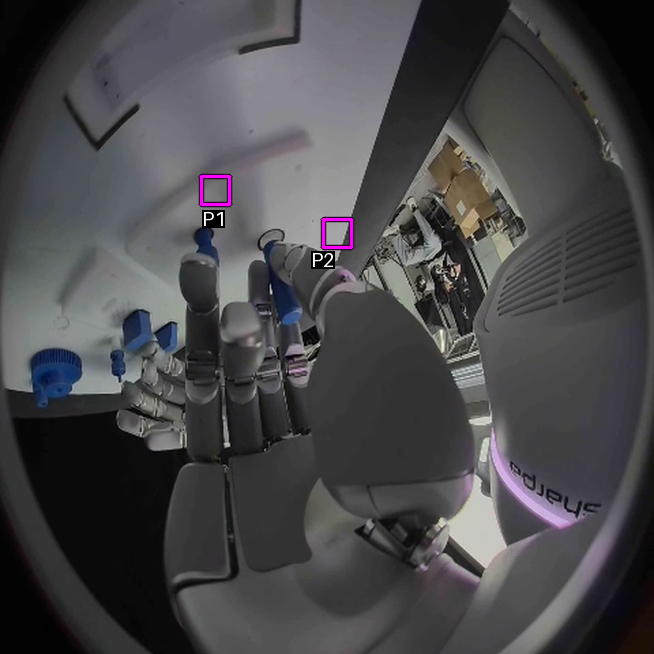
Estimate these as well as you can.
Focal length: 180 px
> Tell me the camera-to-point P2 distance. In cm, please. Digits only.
18.5
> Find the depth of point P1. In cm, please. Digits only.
7.1
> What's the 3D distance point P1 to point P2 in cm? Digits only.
13.5
